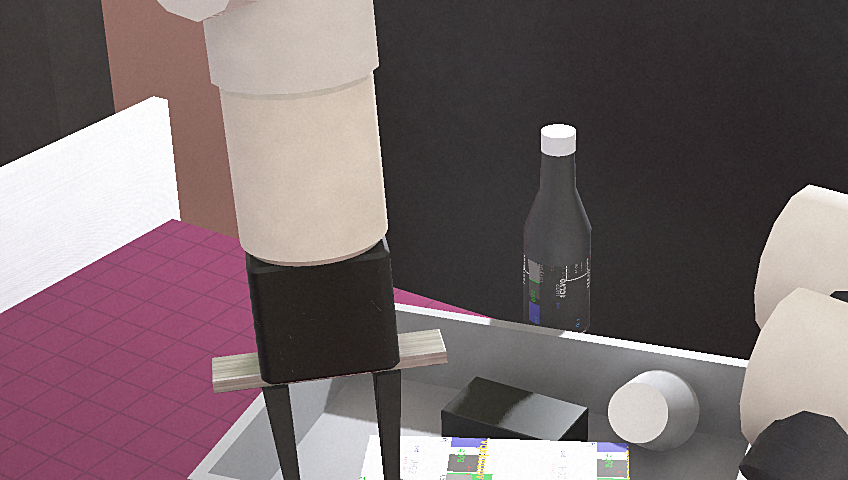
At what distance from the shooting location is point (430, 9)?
176.4cm

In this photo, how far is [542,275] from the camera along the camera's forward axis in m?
1.407

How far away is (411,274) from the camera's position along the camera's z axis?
1940 mm

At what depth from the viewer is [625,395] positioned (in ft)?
4.101

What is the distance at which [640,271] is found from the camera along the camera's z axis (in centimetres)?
173.8

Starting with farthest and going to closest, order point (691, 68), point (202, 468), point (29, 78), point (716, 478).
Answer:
point (29, 78) → point (691, 68) → point (716, 478) → point (202, 468)

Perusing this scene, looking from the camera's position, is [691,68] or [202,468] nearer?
[202,468]

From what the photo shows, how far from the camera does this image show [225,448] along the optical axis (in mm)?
1232

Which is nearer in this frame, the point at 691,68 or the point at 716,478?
the point at 716,478

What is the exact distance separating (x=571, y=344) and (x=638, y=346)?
0.058 meters

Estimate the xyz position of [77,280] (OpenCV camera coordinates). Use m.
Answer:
(-0.358, 0.042, 1.646)

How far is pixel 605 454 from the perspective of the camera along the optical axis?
121.9 centimetres

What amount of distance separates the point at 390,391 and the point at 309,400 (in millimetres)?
755

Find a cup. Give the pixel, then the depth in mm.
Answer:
(655, 410), 1242 mm

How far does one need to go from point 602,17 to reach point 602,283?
1.014ft

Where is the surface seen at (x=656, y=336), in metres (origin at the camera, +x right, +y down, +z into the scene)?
(0.257, 0.107, 1.761)

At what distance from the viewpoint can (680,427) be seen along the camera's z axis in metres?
1.283

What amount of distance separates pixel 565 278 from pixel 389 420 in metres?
0.786
